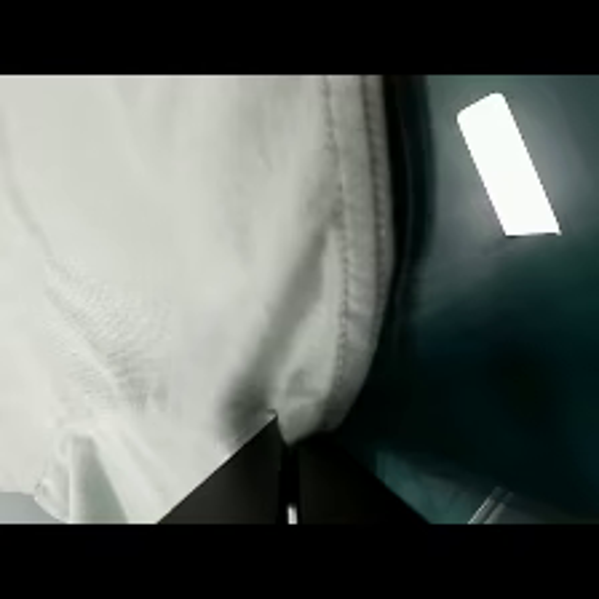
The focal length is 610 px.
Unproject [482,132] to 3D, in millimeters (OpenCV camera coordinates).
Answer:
(39, -35, 108)

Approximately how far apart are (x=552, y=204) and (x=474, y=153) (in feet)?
0.053

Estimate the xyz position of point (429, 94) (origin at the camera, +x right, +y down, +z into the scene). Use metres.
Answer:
(0.031, -0.043, 0.112)

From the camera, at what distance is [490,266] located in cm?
11.7

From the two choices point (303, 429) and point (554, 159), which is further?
point (303, 429)

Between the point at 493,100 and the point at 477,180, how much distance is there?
1.4cm

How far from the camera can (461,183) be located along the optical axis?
11.4 cm

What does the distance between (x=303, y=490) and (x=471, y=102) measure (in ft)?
0.257

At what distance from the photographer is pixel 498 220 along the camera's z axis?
0.369 feet

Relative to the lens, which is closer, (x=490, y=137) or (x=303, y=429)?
(x=490, y=137)

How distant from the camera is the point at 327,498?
115mm

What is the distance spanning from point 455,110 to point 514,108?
0.40 inches

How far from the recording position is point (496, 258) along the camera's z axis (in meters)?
0.115

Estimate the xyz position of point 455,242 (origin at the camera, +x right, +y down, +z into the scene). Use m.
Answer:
(0.038, -0.018, 0.119)

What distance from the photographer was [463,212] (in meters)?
0.116

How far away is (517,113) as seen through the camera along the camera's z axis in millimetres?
104

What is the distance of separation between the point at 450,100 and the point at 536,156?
0.018 meters

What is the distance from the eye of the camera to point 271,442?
0.470ft

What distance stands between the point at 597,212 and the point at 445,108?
32mm

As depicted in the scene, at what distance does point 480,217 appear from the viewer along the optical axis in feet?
0.375
